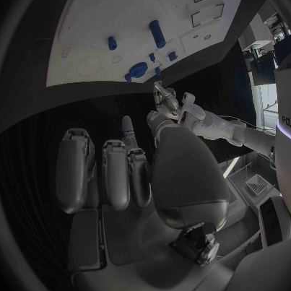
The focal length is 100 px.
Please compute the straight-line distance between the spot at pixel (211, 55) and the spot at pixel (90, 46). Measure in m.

0.527 meters.

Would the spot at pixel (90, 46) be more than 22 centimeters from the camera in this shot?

Nope.

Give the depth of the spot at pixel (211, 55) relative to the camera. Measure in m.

0.325 meters.

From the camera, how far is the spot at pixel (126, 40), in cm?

12.6 centimeters.

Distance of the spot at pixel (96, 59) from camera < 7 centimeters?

Nope.

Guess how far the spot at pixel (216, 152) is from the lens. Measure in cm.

111.6 centimeters.

